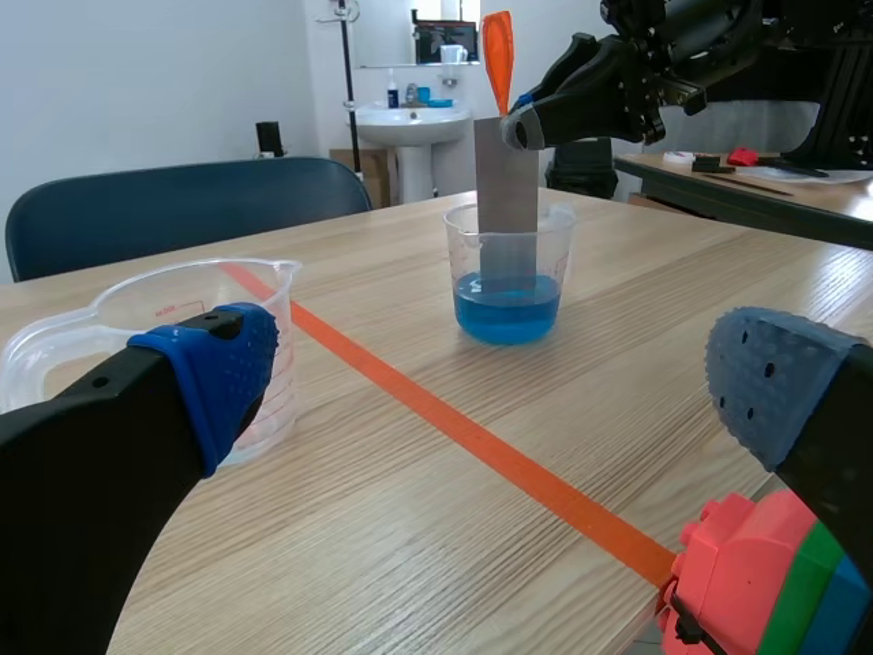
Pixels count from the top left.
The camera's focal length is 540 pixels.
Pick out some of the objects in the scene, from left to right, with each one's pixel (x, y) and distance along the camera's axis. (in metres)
clear plastic measuring cup: [42, 359], 0.224 m
dark blue chair: [57, 227], 0.599 m
cardboard box: [375, 164], 2.738 m
white pedestal sink: [412, 133], 2.434 m
clear plastic measuring cup: [506, 287], 0.363 m
orange tape strip: [629, 545], 0.227 m
red toy block: [733, 569], 0.169 m
red object: [740, 157], 1.030 m

